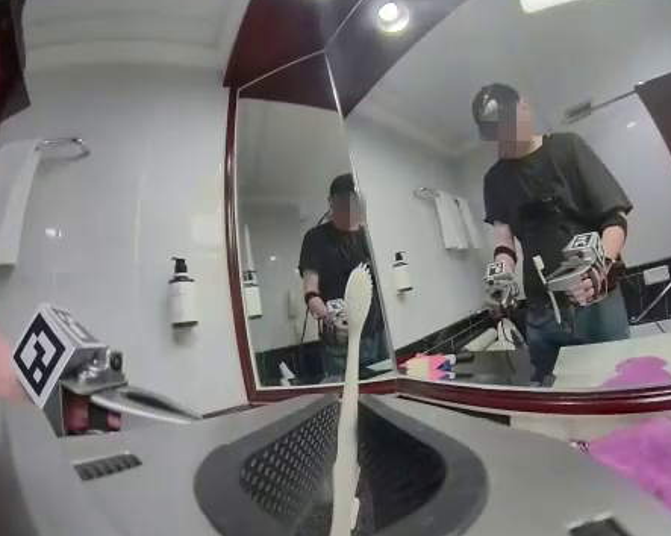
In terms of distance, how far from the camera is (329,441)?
94 mm

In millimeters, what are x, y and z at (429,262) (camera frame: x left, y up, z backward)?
(-477, 29, -1100)

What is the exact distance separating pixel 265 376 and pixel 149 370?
0.297 metres

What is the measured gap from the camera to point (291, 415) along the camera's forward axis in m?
0.084

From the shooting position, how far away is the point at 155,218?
52.2 centimetres

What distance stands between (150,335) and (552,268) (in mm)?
1219

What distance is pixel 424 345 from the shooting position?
949 mm

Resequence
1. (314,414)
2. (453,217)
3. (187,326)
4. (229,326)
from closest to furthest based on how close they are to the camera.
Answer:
(314,414), (187,326), (229,326), (453,217)

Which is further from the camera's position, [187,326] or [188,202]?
[188,202]

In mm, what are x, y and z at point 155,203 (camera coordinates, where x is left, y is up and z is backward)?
(492, 178, -529)

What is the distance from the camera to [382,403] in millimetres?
95

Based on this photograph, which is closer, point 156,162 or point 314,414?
point 314,414

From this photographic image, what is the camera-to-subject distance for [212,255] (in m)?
0.587

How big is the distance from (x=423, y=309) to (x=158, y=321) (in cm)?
98.7

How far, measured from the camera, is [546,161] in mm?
586

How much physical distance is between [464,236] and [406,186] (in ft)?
1.594

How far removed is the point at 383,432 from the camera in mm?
80
